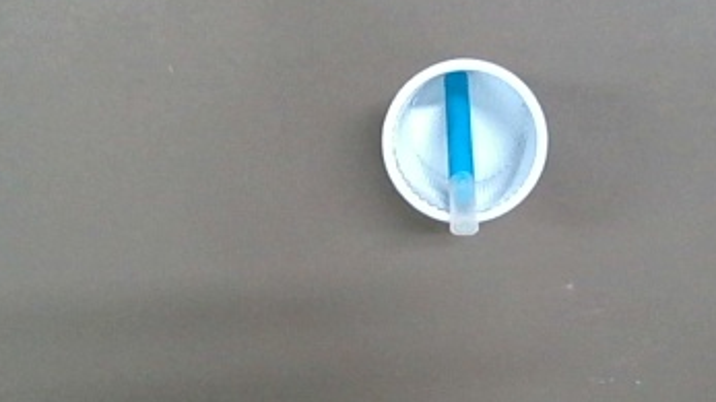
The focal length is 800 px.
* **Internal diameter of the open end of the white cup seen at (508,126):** 81 millimetres
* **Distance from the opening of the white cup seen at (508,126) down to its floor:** 98 millimetres
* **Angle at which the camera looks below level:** 77°
